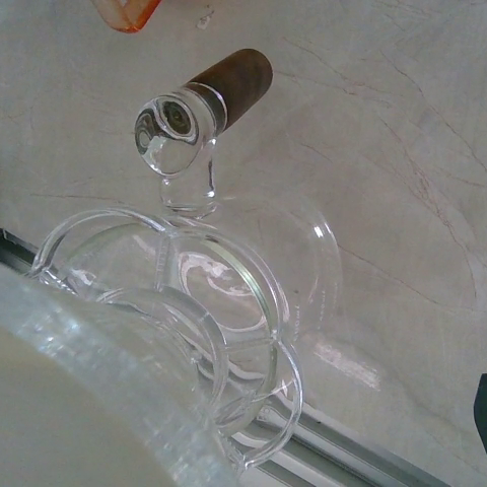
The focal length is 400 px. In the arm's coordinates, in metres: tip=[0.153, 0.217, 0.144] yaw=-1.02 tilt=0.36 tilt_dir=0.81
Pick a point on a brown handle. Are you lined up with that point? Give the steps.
Brown handle: at (241, 76)
Going straight down, the gripper lands at: (315, 280)
Gap right in the image ≈ -0.025 m
Gap up in the image ≈ 0.093 m
Image right, in the arm's axes = (cos(yaw), sin(yaw)) = (cos(-1.02), sin(-1.02)) = (0.523, -0.852)
Image up, in the arm's axes = (-sin(yaw), cos(yaw)) = (0.852, 0.523)
Move = gap right × image right + gap up × image up = -0.025 × (0.523, -0.852) + 0.093 × (0.852, 0.523) = (0.066, 0.070) m
New position = tip + move = (0.153, 0.217) + (0.066, 0.070) = (0.219, 0.287) m
Length of the move = √(0.066² + 0.070²) = 0.096 m
Lined up (within 0.02 m)? 0.096 ≥ 0.02, so no
